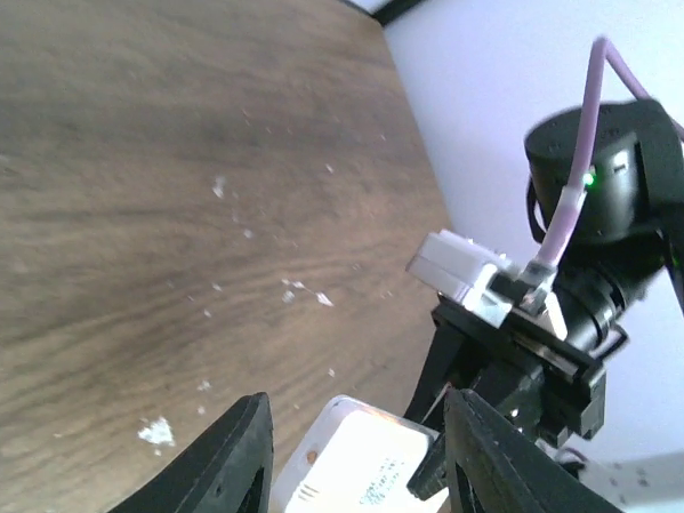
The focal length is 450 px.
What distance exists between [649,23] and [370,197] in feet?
1.607

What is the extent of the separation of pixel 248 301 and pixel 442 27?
25.98 inches

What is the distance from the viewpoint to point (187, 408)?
0.993ft

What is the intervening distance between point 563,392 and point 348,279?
0.299 metres

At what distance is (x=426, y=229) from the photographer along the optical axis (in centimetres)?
70.0

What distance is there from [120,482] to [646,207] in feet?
1.084

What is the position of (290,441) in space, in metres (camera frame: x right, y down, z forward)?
(-0.042, 0.150, 0.364)

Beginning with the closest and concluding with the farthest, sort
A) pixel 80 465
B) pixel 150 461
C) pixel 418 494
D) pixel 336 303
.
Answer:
pixel 418 494
pixel 80 465
pixel 150 461
pixel 336 303

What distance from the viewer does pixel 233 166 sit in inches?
15.92

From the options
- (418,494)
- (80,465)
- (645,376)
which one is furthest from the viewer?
(645,376)

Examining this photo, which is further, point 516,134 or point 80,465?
point 516,134

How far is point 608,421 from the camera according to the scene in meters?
0.755

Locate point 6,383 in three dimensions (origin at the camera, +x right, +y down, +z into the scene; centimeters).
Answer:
(-17.1, 6.4, 23.0)

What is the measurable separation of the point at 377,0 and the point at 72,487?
0.832m

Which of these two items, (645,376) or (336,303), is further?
(645,376)

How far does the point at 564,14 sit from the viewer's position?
0.685 metres

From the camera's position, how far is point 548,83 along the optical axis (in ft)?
2.337

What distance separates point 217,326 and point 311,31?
43.3 cm

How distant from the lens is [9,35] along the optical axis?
28.3 cm

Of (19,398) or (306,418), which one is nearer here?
(19,398)

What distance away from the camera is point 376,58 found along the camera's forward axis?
73.9cm

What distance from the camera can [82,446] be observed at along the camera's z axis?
24.8 cm

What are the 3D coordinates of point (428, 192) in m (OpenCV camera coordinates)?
(0.146, -0.107, 0.748)
